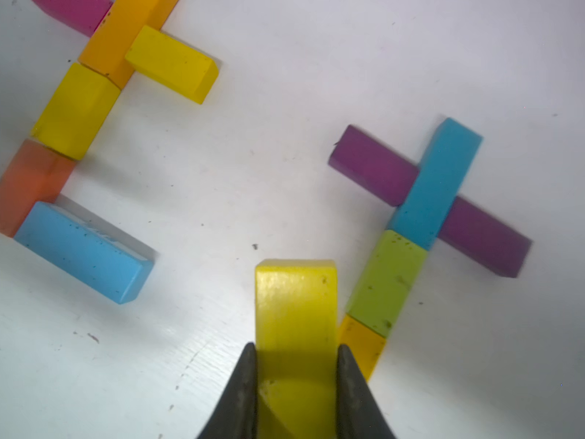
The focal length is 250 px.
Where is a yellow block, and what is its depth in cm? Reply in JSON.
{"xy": [68, 125], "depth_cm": 17.6}
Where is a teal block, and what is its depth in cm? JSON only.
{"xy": [419, 217], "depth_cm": 17.1}
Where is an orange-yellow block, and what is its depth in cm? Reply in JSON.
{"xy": [109, 43], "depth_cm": 18.4}
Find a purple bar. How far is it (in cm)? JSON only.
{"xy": [492, 243], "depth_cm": 17.0}
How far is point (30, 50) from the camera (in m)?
0.198
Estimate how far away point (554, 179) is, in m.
0.192
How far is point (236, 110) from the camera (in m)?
0.194
